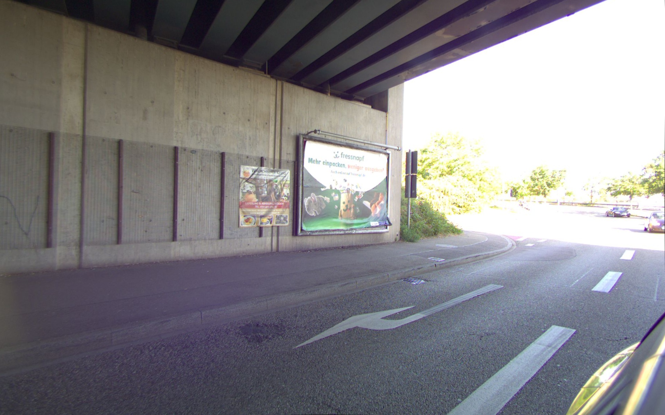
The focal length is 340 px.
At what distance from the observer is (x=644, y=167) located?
48.1 m

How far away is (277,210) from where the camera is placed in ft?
30.0

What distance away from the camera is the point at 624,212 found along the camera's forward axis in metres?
47.8

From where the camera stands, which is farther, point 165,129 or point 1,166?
point 165,129

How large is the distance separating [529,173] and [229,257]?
64.8 metres

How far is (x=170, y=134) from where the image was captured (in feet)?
24.4

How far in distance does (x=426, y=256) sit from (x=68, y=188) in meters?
8.09

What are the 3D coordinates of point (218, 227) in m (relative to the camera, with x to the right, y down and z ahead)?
(-2.59, 0.54, 8.15)

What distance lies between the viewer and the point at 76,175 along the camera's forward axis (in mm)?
6394

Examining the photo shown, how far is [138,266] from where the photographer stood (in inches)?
263

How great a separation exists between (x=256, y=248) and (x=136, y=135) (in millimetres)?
3681

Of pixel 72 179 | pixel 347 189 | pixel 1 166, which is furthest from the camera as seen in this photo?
pixel 347 189

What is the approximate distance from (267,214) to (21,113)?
507 centimetres

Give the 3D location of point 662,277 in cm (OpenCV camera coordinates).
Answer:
(724, 154, 746)

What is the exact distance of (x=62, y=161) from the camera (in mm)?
6256

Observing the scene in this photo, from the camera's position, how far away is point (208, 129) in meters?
7.96

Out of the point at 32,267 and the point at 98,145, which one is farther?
the point at 98,145

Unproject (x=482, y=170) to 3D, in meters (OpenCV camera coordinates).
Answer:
(24.30, -4.96, 53.96)

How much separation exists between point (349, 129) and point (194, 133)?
16.0 feet

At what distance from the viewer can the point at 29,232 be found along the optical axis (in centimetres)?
596

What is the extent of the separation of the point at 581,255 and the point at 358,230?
7.22 meters

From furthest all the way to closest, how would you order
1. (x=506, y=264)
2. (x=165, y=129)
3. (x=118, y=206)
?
1. (x=506, y=264)
2. (x=165, y=129)
3. (x=118, y=206)
